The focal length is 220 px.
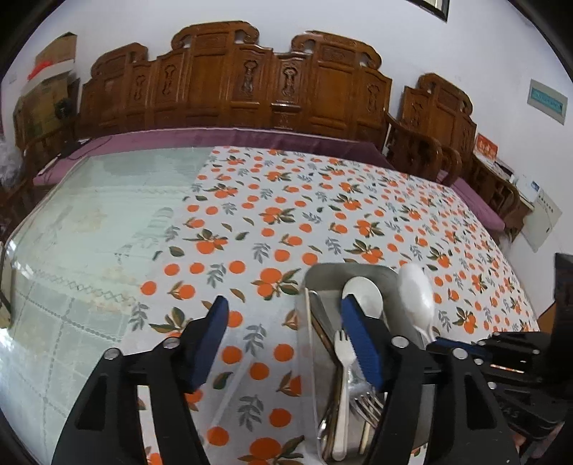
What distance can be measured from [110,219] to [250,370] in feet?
1.19

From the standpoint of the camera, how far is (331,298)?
26.4 cm

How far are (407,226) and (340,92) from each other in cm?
99.7

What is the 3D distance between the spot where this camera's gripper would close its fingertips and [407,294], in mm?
106

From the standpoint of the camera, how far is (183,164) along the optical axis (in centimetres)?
47.0

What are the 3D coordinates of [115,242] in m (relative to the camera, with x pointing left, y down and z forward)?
(0.280, -0.001, 0.281)

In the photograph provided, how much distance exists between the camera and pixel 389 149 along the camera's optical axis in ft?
3.31

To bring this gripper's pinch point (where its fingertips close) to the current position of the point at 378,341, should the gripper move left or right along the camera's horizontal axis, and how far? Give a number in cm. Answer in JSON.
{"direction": "right", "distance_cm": 4.0}

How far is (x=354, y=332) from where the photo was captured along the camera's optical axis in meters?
0.10

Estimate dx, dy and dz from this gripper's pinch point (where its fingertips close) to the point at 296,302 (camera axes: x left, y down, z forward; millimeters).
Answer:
(-12, 36, 125)

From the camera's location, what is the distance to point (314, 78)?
3.117ft

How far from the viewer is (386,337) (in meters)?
0.08

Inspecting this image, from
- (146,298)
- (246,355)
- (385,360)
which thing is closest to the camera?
(385,360)

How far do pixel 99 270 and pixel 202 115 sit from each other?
3.618ft

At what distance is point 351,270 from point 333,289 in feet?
0.12

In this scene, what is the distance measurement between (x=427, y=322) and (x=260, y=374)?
0.16 meters

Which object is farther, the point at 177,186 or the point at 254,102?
the point at 254,102

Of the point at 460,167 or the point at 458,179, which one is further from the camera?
the point at 458,179

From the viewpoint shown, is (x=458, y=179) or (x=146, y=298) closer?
(x=146, y=298)

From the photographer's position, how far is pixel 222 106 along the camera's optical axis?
39.55 inches

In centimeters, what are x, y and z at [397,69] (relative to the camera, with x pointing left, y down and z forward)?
(-68.3, -106.4, 90.0)

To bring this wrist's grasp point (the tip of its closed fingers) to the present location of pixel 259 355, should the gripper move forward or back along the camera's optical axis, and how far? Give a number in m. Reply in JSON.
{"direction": "forward", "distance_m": 0.075}

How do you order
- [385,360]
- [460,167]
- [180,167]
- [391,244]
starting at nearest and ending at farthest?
[385,360], [391,244], [180,167], [460,167]

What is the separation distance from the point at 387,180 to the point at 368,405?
0.55 meters

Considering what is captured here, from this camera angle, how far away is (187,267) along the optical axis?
0.882ft

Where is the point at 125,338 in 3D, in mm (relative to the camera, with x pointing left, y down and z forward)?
(182, 107, 183)

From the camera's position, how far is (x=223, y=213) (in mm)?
355
